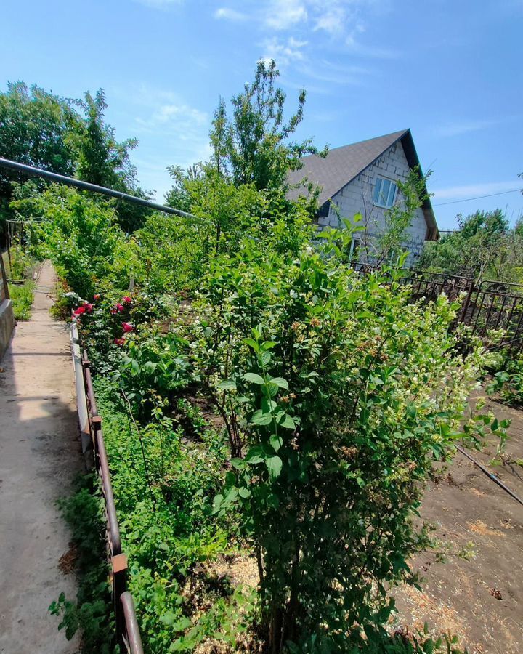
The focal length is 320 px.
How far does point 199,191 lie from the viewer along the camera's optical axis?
13.7ft

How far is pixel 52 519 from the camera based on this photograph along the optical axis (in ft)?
8.27

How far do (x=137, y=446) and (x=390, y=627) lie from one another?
2.51 meters

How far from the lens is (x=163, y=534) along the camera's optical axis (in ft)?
7.75

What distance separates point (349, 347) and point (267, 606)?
1.56 m

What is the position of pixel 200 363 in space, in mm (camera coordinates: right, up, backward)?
(-334, -200, -1716)

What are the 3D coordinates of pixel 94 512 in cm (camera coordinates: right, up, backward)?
(-135, -150, -255)

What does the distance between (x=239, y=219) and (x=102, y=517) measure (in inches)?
119

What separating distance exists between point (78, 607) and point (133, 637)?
983 millimetres

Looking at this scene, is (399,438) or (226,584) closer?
(399,438)

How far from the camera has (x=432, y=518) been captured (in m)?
3.33

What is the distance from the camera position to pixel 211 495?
119 inches

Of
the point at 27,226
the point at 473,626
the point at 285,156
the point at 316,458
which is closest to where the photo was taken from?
the point at 316,458

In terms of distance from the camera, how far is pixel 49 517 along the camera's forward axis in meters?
2.54

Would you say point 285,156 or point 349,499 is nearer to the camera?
point 349,499

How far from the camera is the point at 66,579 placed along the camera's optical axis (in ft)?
6.89

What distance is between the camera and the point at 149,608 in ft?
6.29

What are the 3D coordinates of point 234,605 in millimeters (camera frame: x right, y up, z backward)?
(-185, -1893, -2143)

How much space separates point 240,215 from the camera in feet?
11.7

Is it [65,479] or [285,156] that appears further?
[285,156]

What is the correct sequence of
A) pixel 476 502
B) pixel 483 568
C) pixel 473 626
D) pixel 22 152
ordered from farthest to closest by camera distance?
pixel 22 152
pixel 476 502
pixel 483 568
pixel 473 626

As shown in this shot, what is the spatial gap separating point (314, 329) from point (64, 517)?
8.72 ft

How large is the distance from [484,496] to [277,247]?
400 centimetres
